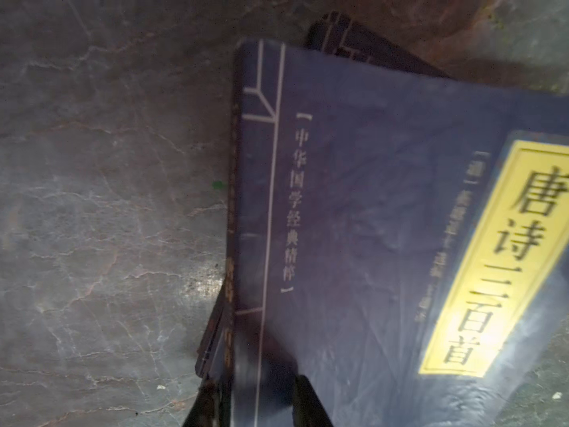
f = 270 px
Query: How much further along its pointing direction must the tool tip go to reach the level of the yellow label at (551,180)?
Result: 22 millimetres
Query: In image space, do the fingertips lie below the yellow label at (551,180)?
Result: yes
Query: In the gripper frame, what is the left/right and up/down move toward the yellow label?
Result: right by 94 millimetres, up by 64 millimetres
